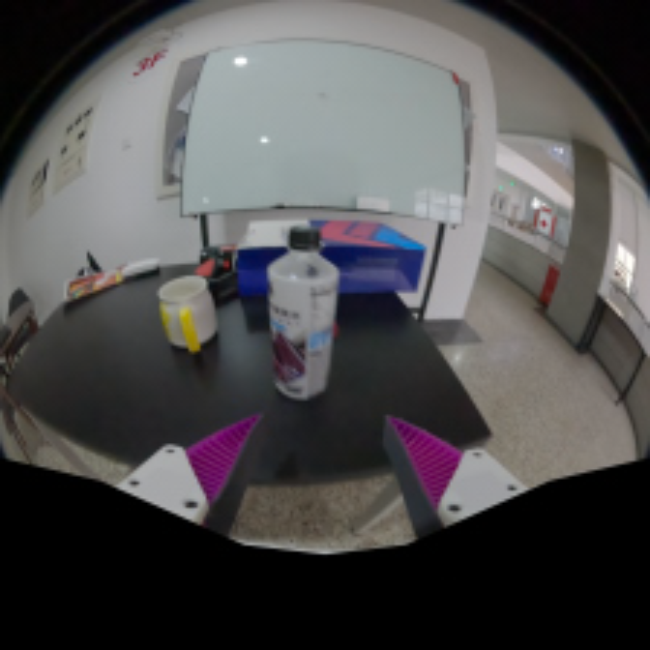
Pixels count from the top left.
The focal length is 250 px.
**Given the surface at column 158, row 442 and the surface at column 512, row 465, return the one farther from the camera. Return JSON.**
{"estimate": "surface at column 512, row 465"}

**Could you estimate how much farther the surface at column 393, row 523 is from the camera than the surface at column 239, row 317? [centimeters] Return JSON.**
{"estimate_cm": 31.2}

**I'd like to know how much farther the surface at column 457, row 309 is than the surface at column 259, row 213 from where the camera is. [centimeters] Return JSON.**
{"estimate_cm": 58.3}

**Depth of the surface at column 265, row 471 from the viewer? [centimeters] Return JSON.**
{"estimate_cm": 21.1}

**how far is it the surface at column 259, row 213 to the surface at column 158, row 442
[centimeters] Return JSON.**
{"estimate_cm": 128.2}

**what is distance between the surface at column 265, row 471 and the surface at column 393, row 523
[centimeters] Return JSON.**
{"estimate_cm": 91.4}

